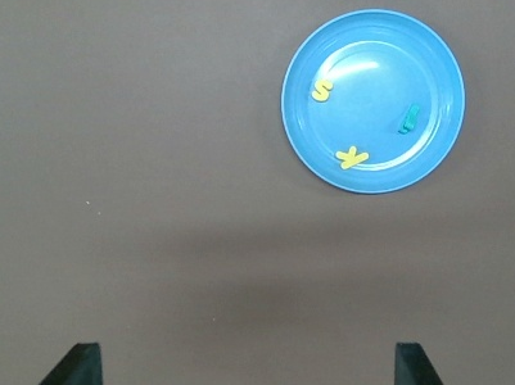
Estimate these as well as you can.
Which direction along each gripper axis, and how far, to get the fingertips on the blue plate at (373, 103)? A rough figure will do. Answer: It's 11 centimetres right, 10 centimetres up and 40 centimetres forward in the gripper's frame.
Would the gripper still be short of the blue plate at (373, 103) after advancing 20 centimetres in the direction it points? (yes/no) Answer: yes
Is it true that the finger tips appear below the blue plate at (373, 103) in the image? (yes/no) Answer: Yes.
